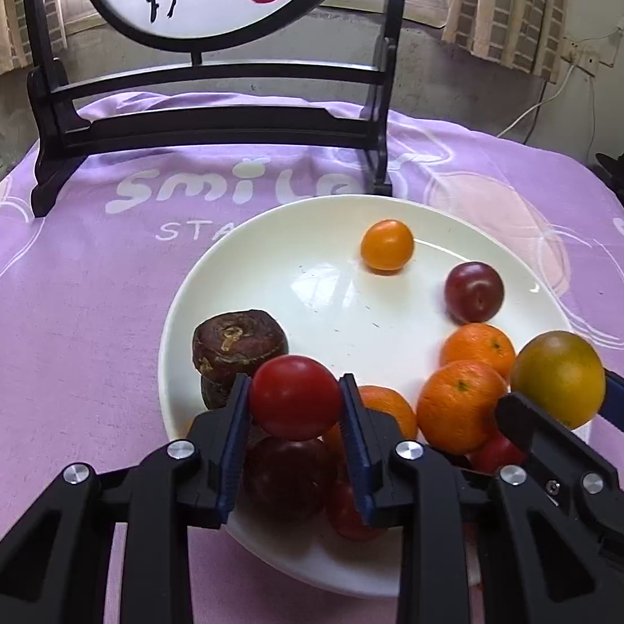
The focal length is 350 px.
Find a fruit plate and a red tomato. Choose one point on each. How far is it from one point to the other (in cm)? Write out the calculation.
Fruit plate: pixel (290, 262), depth ≈ 23.4 cm
Red tomato: pixel (293, 392), depth ≈ 10.3 cm
Gap in the image plane ≈ 5.3 cm
Depth gap = 23.4 - 10.3 = 13.1 cm
Distance = √(gap in the image plane² + depth gap²) = √(5.3² + 13.1²) = 14.1 cm
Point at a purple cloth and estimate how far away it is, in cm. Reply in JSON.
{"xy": [20, 367], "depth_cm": 17.6}
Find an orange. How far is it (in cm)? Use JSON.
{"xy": [456, 403], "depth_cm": 12.9}
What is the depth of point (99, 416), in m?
0.167
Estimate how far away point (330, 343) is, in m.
0.203
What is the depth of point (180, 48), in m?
0.241
